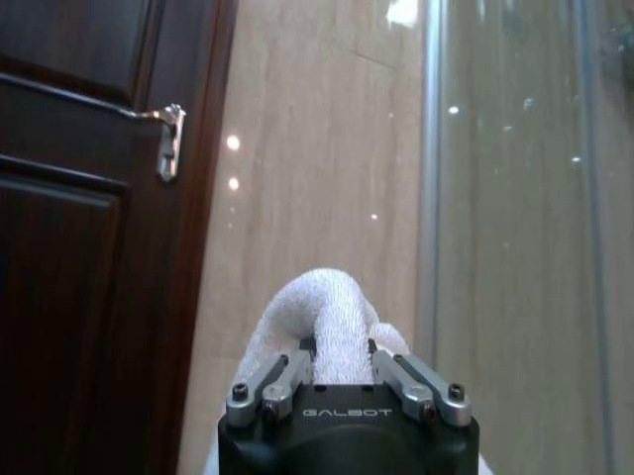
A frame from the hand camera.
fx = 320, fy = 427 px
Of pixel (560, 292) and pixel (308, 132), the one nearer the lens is pixel (308, 132).
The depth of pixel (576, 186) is 1052 mm.
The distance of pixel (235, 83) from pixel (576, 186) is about 1100 mm.
